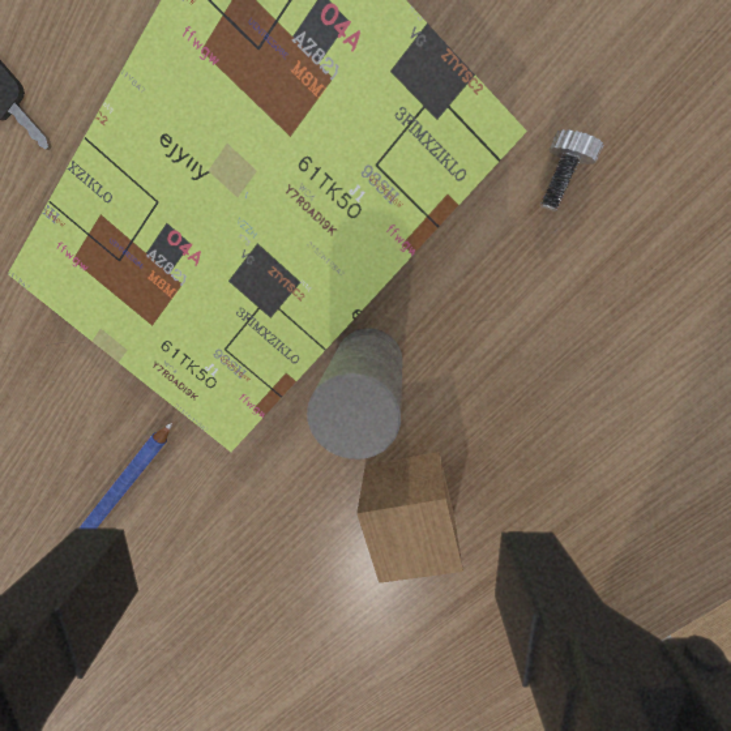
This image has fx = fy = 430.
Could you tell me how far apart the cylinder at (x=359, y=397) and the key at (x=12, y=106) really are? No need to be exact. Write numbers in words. Twenty-one centimetres.
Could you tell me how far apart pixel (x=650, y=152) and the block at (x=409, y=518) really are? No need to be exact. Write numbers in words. Nineteen centimetres.
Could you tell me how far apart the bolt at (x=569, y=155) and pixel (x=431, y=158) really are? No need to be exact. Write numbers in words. Six centimetres.
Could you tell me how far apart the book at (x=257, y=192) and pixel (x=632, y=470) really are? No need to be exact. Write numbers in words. Twenty-three centimetres.
